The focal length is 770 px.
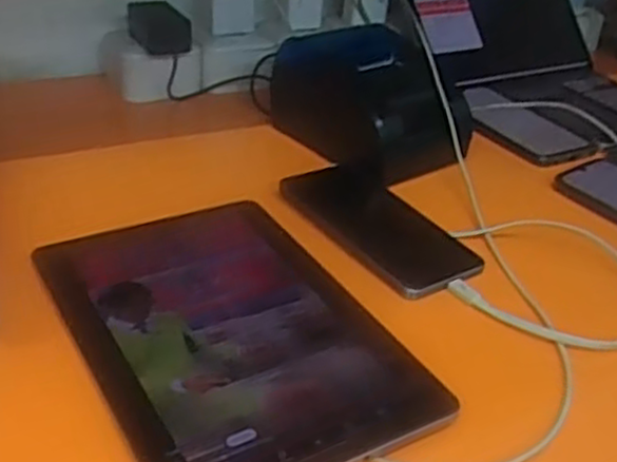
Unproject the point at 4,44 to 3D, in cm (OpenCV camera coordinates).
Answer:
(-29.4, -18.1, 76.8)

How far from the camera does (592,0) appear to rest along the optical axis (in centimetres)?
99.1

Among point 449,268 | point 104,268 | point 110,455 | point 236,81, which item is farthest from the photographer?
point 236,81

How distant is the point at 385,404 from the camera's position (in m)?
0.41

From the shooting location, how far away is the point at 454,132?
0.64 metres

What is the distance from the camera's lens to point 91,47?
2.577ft

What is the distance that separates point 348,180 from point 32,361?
12.01 inches

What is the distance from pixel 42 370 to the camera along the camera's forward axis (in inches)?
16.98

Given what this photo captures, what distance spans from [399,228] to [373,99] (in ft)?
0.35

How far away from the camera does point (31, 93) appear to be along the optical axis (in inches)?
30.91

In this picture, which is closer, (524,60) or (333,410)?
(333,410)

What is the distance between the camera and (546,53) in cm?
93.9

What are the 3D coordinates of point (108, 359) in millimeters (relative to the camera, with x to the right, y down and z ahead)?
(-110, 71, 434)

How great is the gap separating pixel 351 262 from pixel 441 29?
0.40 m

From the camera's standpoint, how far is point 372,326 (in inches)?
18.22

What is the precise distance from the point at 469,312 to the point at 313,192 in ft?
0.71

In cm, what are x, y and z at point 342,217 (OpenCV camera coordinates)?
(2.9, -1.1, 66.1)

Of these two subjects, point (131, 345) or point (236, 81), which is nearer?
point (131, 345)

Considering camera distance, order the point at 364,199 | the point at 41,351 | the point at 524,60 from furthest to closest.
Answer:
the point at 524,60 > the point at 364,199 > the point at 41,351

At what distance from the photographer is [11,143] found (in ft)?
2.58

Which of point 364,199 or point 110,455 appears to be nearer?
point 110,455

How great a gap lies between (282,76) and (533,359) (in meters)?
0.35

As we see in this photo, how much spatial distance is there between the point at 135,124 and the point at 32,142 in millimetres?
103
